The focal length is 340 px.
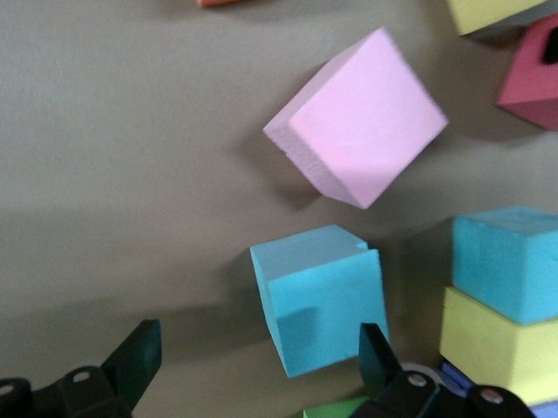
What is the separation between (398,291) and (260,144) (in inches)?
5.98

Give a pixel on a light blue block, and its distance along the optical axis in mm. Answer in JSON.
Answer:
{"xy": [318, 305], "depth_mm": 177}

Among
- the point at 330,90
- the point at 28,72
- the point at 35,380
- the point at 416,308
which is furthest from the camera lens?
the point at 416,308

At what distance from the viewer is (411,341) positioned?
270mm

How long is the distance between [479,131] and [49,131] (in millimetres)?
280

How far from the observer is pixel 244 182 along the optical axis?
213 mm

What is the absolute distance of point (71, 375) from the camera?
0.340ft

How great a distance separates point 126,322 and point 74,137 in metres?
0.116

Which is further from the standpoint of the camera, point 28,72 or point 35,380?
point 35,380

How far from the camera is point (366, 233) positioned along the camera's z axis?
24.0 cm

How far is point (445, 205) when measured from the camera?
25.2cm

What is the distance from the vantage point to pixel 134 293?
0.210 m

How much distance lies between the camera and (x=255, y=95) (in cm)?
20.4

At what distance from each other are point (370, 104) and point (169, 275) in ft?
0.507

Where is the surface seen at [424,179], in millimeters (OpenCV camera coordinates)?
(103, -24, 243)

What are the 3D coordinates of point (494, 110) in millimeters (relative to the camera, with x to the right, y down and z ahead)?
(157, -76, 246)

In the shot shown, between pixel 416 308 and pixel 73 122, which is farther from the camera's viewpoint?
pixel 416 308

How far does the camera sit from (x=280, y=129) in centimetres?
17.3
